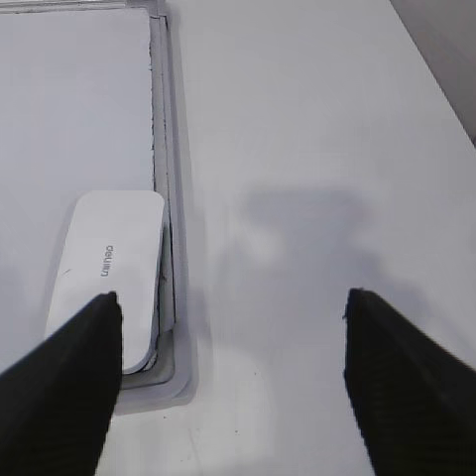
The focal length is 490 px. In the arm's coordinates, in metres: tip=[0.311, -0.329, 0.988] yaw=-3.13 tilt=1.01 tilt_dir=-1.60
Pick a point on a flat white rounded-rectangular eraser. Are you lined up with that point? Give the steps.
Flat white rounded-rectangular eraser: at (110, 273)
Where the gripper would land if lowered straight down: (207, 451)
Offset right in the image ≈ -0.065 m
Offset up in the image ≈ 0.102 m
Image right, in the arm's axes = (cos(yaw), sin(yaw)) = (cos(-3.13), sin(-3.13)) = (-1.000, -0.012)
Image up, in the arm's axes = (-sin(yaw), cos(yaw)) = (0.012, -1.000)
Move = offset right × image right + offset up × image up = -0.065 × (-1.000, -0.012) + 0.102 × (0.012, -1.000) = (0.066, -0.101) m
Target = tip + move = (0.311, -0.329) + (0.066, -0.101) = (0.377, -0.430) m
Distance to move = √(0.066² + (-0.101)²) = 0.121 m
Lined up (within 0.02 m)? 0.121 ≥ 0.02, so no
